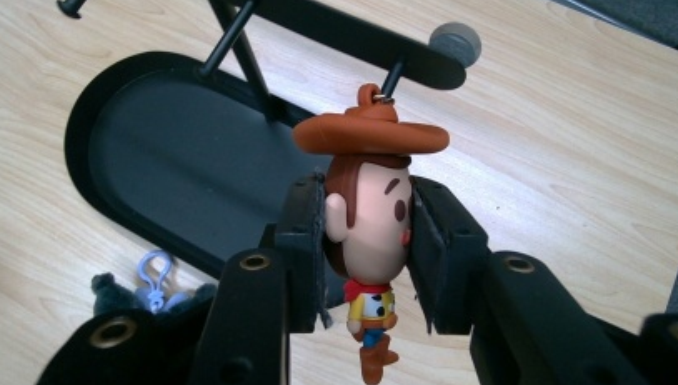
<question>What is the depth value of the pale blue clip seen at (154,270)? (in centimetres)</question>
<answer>31.3 centimetres</answer>
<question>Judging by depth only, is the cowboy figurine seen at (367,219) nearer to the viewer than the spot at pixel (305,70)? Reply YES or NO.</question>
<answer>YES</answer>
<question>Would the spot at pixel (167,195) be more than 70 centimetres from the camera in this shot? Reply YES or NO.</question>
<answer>NO</answer>
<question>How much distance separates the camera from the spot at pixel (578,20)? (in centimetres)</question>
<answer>34.8 centimetres</answer>
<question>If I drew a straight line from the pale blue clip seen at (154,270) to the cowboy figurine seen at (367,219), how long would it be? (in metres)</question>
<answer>0.285 metres</answer>
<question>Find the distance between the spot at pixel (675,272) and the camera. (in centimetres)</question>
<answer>30.6 centimetres</answer>
